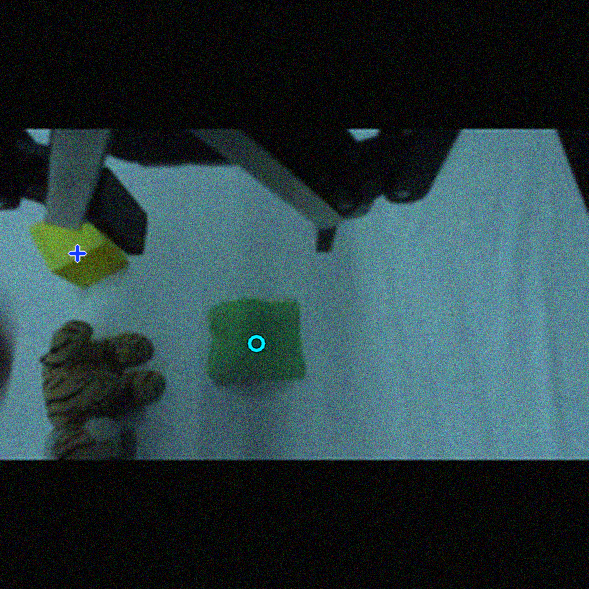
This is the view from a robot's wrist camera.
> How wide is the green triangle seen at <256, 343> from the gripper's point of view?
Approximately 8.6 centimeters.
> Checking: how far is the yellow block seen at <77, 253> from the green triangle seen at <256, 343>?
Approximately 19.2 centimeters.
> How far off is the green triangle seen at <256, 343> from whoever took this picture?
Approximately 29.3 centimeters.
